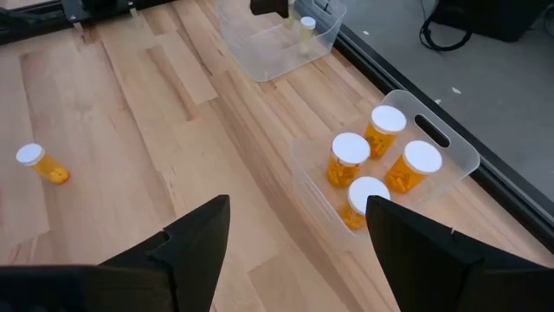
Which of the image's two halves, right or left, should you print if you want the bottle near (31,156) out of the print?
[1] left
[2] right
2

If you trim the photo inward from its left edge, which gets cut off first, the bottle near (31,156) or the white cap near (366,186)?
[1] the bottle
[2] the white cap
1

